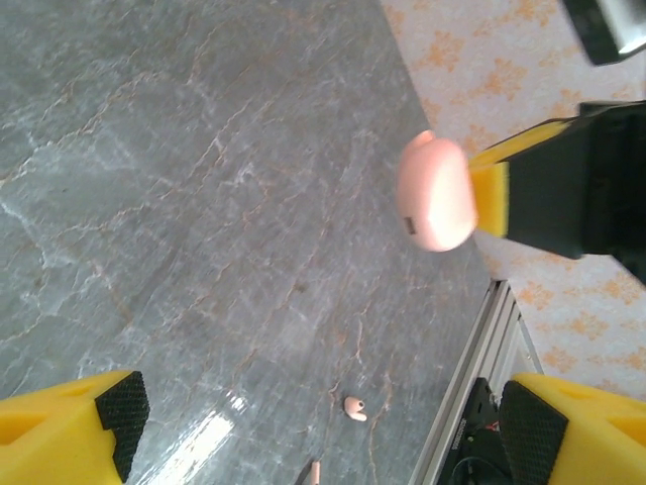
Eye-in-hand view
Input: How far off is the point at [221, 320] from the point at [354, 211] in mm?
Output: about 185 mm
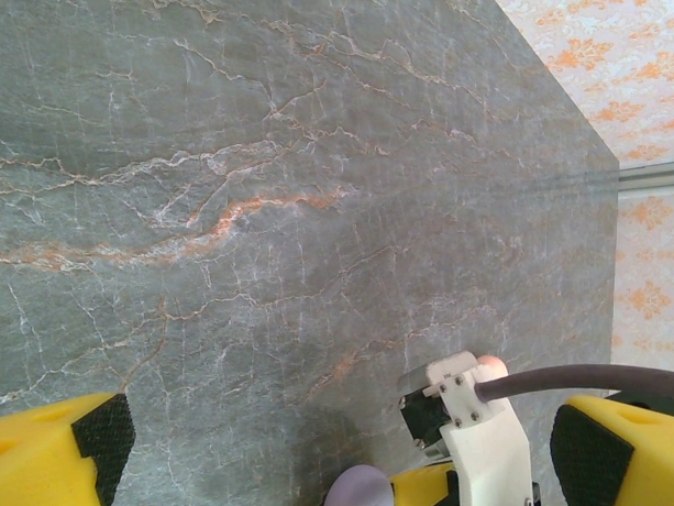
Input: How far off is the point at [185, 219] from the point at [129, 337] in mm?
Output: about 56 mm
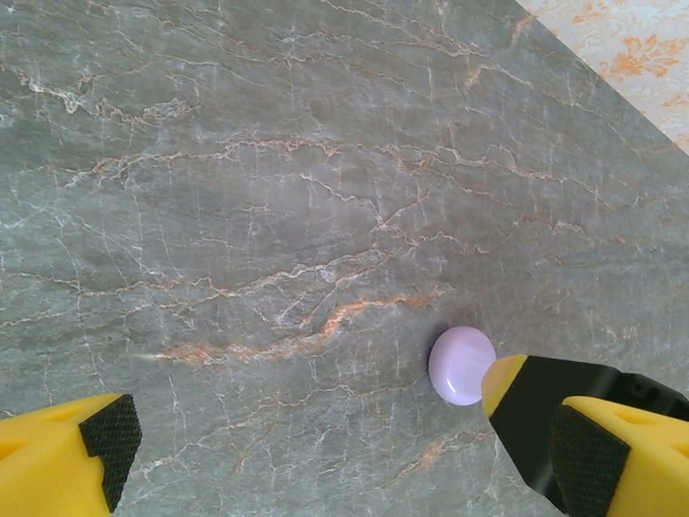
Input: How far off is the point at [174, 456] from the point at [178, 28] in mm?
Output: about 204 mm
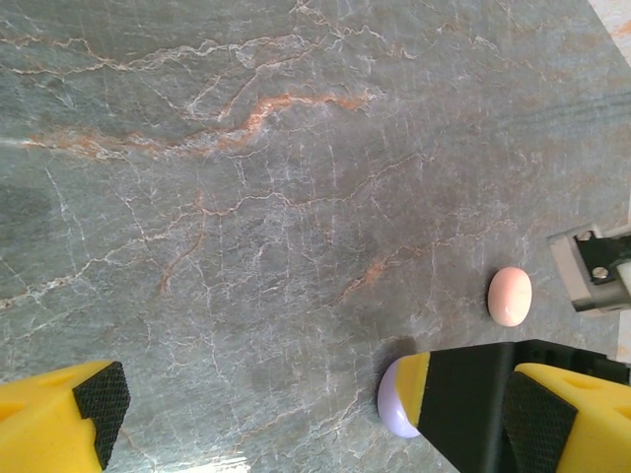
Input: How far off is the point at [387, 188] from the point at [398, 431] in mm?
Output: about 149 mm
